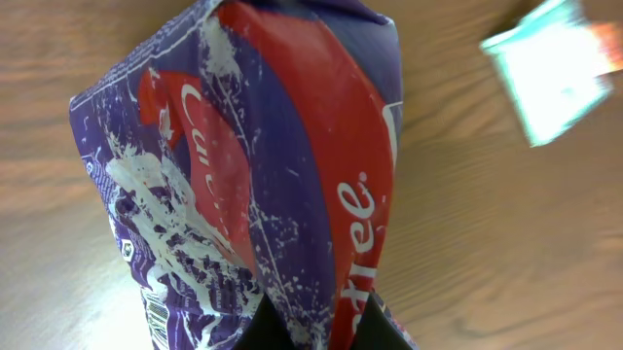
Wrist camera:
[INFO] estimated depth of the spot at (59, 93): 19 cm
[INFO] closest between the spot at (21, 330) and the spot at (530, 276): the spot at (21, 330)
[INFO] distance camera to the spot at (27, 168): 18 cm
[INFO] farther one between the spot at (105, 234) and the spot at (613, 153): the spot at (613, 153)
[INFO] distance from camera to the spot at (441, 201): 29 cm
